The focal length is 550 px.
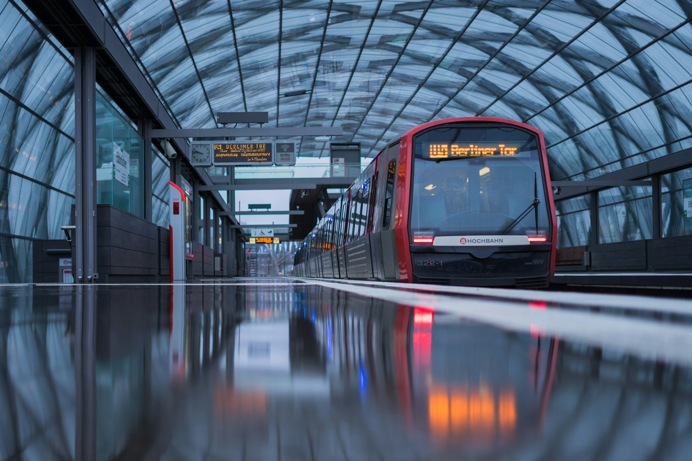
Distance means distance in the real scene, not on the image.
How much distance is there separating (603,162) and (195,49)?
22144 millimetres

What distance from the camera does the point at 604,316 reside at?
104cm

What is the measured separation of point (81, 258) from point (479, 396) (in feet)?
39.4

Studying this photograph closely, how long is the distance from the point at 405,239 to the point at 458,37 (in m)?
20.0

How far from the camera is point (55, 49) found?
1705 centimetres

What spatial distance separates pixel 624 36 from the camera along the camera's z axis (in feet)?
72.2

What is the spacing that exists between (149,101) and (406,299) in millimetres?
15575

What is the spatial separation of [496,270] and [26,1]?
9.37 metres

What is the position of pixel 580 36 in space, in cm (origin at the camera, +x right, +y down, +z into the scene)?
(987, -818, 2299)

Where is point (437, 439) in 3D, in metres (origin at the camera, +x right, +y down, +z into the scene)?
(0.06, 0.13, 0.35)

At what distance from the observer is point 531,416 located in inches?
15.2

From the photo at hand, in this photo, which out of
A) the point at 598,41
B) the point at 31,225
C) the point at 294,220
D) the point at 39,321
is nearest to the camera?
the point at 39,321

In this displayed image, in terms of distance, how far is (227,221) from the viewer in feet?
151

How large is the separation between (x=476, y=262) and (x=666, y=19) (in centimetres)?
1784

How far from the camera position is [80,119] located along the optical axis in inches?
451

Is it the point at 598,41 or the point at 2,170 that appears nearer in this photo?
the point at 2,170

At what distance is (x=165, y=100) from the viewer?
2289 centimetres

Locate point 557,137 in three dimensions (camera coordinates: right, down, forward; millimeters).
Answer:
(12460, -5518, 32267)

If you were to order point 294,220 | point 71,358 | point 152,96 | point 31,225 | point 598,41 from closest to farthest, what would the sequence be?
1. point 71,358
2. point 152,96
3. point 31,225
4. point 598,41
5. point 294,220

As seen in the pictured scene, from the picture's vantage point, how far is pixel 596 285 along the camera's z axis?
9346mm

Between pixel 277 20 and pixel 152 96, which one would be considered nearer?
pixel 152 96

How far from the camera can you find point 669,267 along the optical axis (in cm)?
2041

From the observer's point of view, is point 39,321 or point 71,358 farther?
point 39,321
